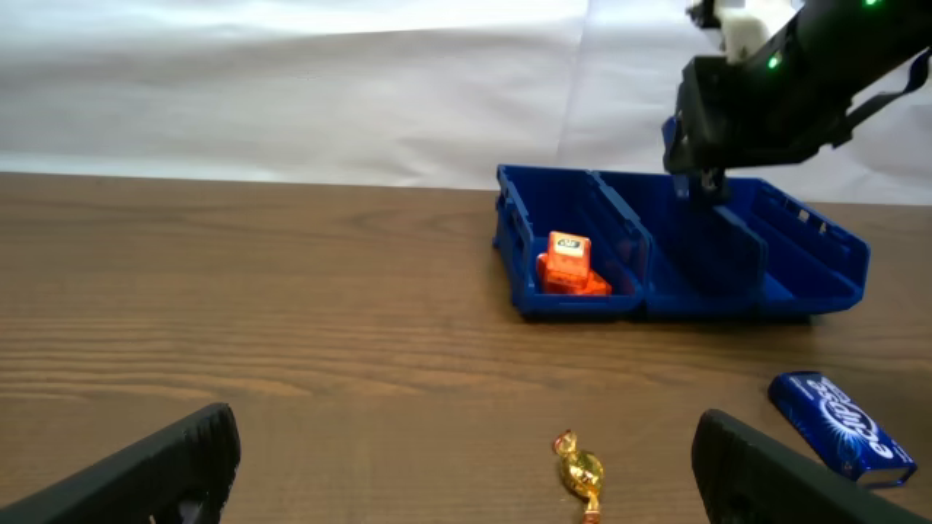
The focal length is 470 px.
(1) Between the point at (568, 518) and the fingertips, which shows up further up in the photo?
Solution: the fingertips
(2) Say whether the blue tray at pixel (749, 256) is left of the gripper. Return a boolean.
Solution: false
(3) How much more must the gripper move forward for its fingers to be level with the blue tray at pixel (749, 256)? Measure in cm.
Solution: 30
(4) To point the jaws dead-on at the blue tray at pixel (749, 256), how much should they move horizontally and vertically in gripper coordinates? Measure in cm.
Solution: 23 to the right, then 10 down
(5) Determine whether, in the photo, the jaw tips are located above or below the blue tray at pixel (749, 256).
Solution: below
